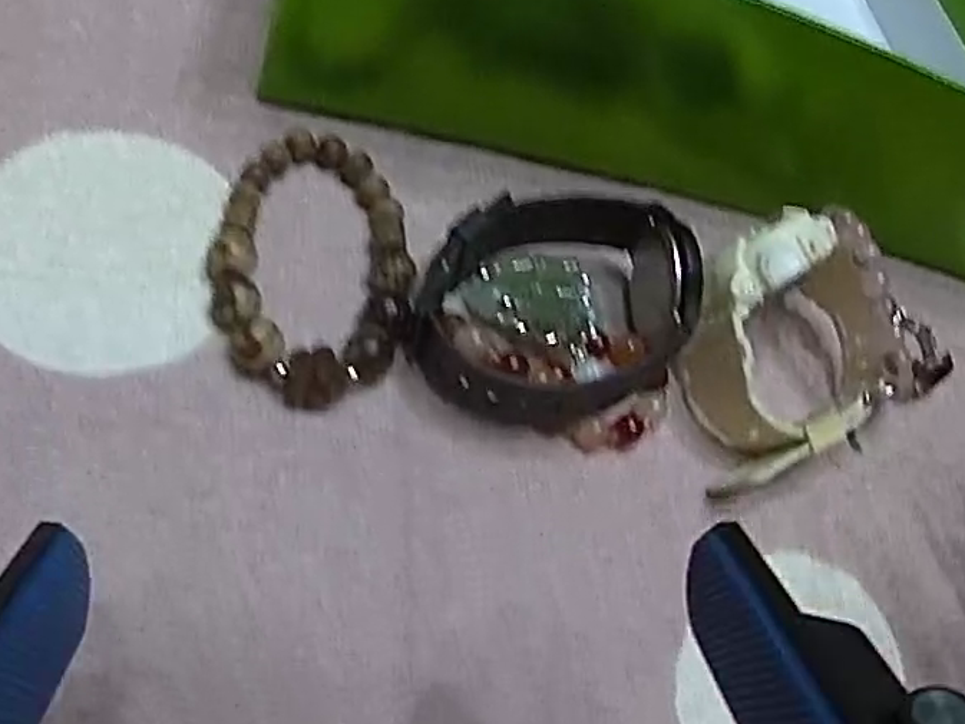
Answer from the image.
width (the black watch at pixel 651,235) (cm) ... 6.4
